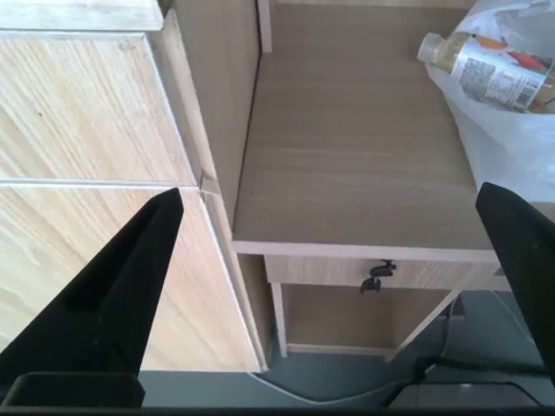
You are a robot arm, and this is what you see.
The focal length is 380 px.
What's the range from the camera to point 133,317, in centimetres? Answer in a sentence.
Looking through the camera, point 133,317 is about 9.7 centimetres away.

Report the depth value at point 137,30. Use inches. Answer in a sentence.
Measured from the camera, point 137,30 is 7.7 inches away.

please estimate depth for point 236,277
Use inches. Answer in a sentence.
The range from the camera to point 236,277 is 18.2 inches.

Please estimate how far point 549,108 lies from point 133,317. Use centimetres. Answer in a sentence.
Between point 549,108 and point 133,317, the distance is 56.8 centimetres.

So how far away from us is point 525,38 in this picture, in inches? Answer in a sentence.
The range from the camera to point 525,38 is 20.1 inches.

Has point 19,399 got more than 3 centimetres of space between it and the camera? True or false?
True

